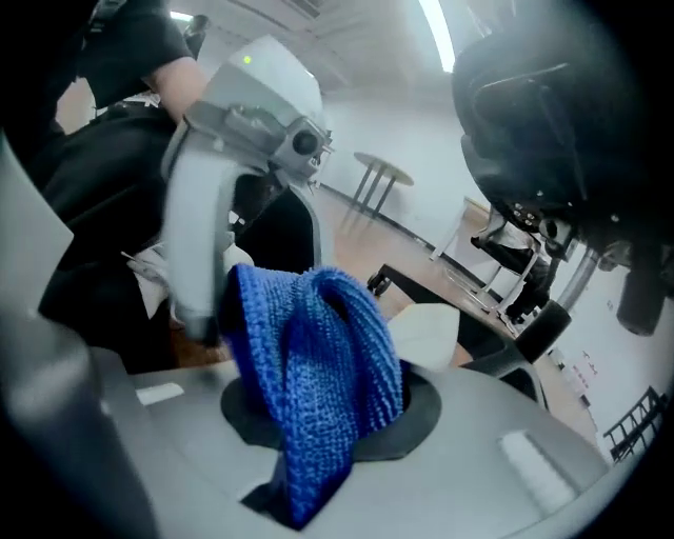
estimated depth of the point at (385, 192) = 2.4m
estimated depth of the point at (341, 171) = 2.8m
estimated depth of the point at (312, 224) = 0.1m
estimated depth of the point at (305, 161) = 0.1m
